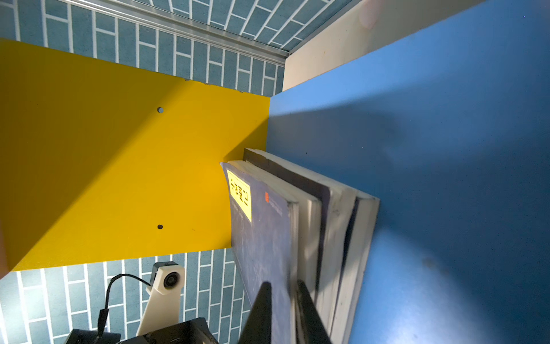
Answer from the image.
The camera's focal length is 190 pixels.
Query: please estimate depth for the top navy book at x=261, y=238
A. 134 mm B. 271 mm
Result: A
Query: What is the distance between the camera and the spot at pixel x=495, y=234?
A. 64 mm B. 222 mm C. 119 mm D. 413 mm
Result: A
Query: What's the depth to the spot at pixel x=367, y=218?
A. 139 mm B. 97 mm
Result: B
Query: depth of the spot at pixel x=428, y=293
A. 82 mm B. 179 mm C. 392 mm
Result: A
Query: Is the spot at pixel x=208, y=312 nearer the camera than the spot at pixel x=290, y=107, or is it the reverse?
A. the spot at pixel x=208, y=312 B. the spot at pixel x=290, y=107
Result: B
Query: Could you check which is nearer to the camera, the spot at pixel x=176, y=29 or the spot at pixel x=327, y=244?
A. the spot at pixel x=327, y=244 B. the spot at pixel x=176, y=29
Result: A
